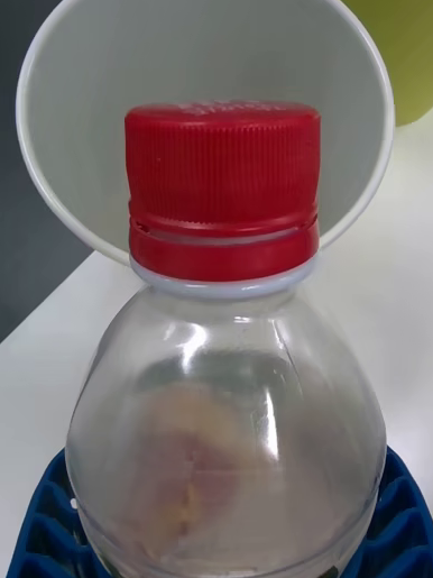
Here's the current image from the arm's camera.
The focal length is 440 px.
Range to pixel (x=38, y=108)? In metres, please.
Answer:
0.251 metres
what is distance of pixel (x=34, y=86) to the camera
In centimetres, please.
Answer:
24.6 centimetres
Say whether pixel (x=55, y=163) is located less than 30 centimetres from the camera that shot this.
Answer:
yes
